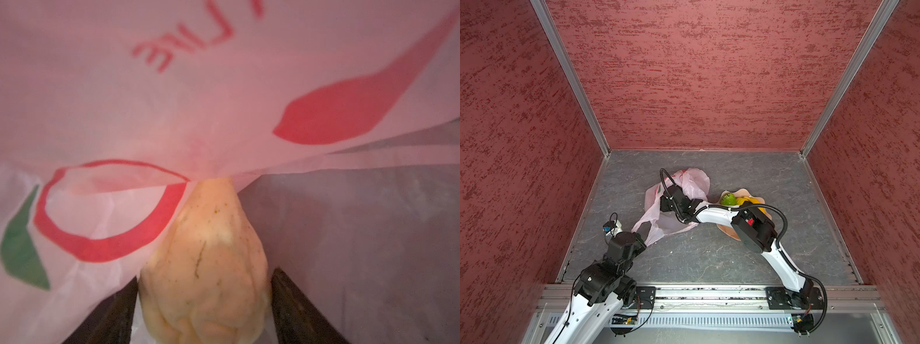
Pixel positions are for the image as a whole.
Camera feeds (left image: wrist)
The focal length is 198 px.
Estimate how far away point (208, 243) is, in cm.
8.1
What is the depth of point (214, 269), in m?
0.078
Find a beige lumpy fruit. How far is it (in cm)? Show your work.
Location: (207, 236)
Endpoints: (146, 263), (267, 263)
Apparent size = 267 - 146 = 121 px
Actual size ≈ 5.4 cm
Distance from the camera = focal length * actual size / apparent size = 198 * 5.4 / 121 = 8.8 cm
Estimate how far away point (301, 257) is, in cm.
11.4
